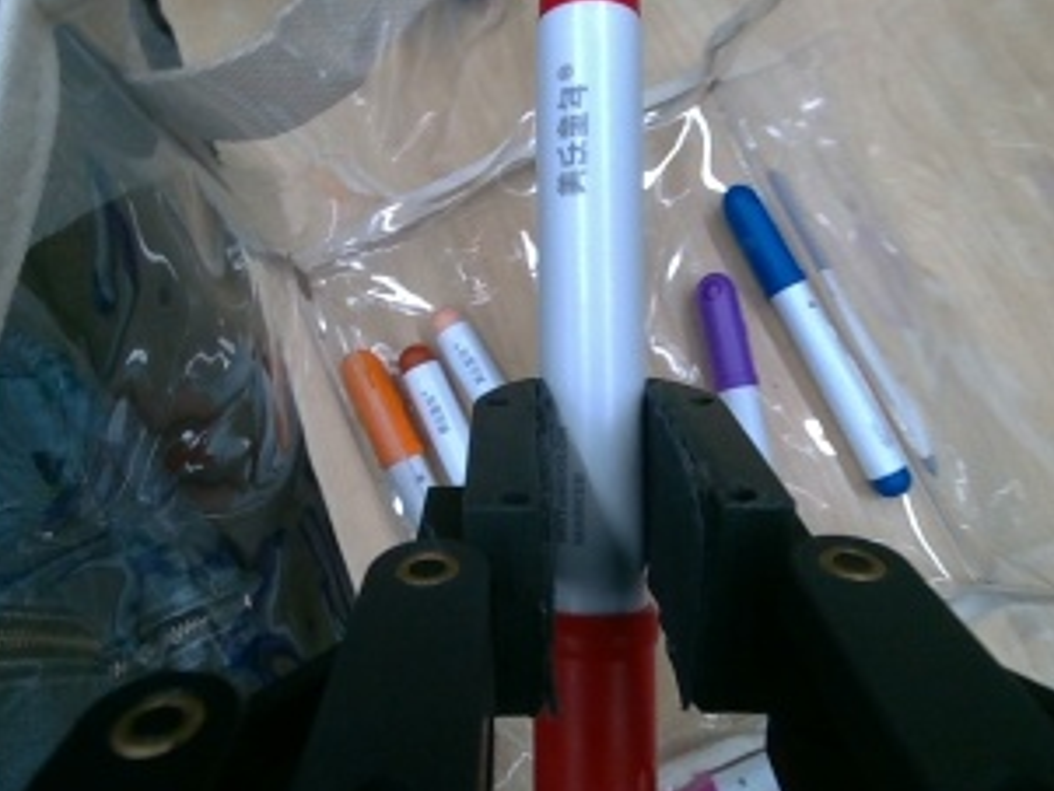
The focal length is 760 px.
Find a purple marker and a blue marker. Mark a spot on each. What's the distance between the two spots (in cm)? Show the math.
Purple marker: at (733, 379), depth ≈ 28.9 cm
Blue marker: at (779, 274), depth ≈ 29.5 cm
Difference across the image ≈ 4.5 cm
Depth difference = 29.5 − 28.9 = 0.6 cm
Straight-line distance = √(difference across the image² + depth difference²) = √(4.5² + 0.6²) = 4.5 cm
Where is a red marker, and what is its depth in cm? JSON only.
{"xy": [593, 736], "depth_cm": 10.4}
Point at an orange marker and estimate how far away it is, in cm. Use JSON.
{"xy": [376, 400], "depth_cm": 28.8}
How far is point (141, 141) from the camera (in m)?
0.154
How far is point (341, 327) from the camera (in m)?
0.305
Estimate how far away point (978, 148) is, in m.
0.321
